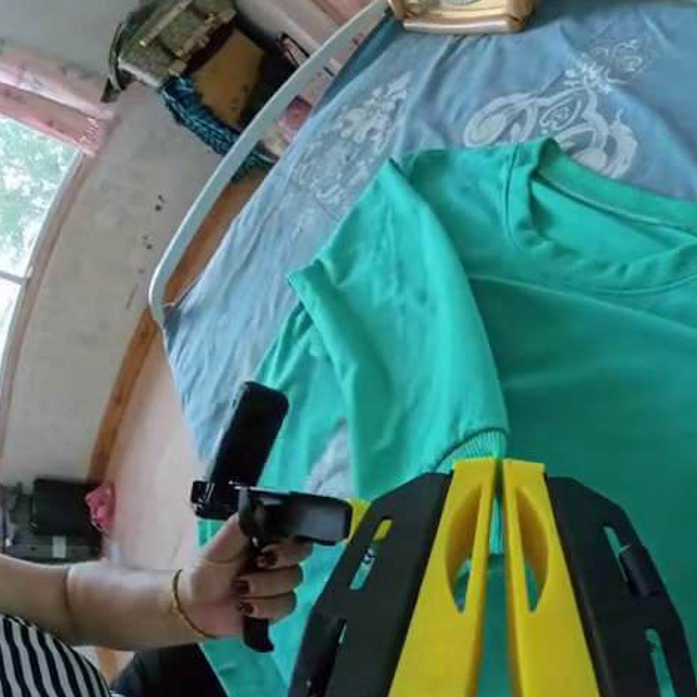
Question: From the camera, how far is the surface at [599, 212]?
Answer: Around 13.9 inches.

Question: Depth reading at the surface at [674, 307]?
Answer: The surface at [674, 307] sits about 10.7 inches away.

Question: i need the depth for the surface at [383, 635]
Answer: The camera is 2.4 inches from the surface at [383, 635].

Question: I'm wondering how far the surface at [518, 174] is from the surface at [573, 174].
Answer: They're about 2.6 inches apart.

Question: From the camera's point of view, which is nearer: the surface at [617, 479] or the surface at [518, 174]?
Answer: The nearer one is the surface at [617, 479].

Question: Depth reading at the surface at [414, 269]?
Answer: 20.0 inches, roughly.

